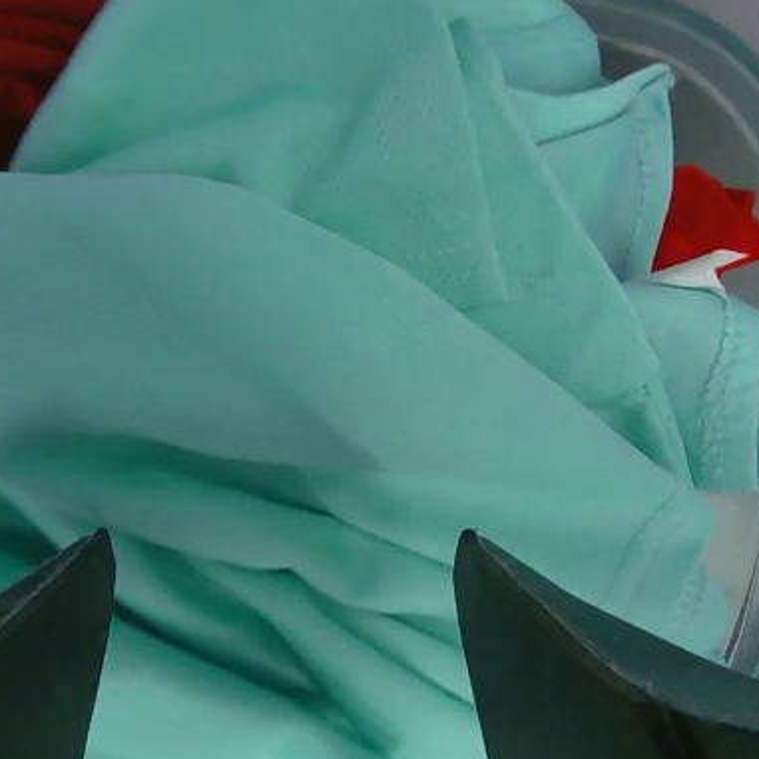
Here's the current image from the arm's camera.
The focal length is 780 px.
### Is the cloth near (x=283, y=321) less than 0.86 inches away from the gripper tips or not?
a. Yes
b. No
b

